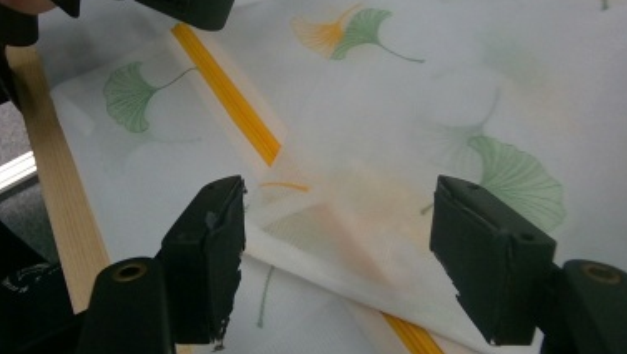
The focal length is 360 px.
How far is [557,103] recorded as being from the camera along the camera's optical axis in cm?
18.5

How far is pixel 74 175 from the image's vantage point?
199 millimetres

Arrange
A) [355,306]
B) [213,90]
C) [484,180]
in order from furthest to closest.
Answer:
[213,90] > [484,180] > [355,306]

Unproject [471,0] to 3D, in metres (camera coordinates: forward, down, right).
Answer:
(0.233, -0.113, 0.101)

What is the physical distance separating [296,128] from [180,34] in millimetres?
118

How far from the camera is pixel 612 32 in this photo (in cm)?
20.9

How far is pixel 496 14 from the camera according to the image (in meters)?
0.224

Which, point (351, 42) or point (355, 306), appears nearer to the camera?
point (355, 306)

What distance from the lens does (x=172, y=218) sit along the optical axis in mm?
178

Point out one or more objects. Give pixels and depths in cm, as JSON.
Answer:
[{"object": "cloth", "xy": [331, 208], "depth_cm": 17.1}]

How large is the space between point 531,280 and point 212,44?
0.228 meters

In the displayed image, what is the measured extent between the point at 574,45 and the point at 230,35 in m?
0.206

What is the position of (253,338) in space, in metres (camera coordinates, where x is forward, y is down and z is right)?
(0.146, 0.066, -0.025)

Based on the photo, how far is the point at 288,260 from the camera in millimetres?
161

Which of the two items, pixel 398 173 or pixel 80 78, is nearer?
pixel 398 173

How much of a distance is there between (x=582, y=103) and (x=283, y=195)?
0.158 metres

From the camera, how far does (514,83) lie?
0.638ft

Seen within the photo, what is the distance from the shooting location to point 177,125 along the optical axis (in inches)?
8.15
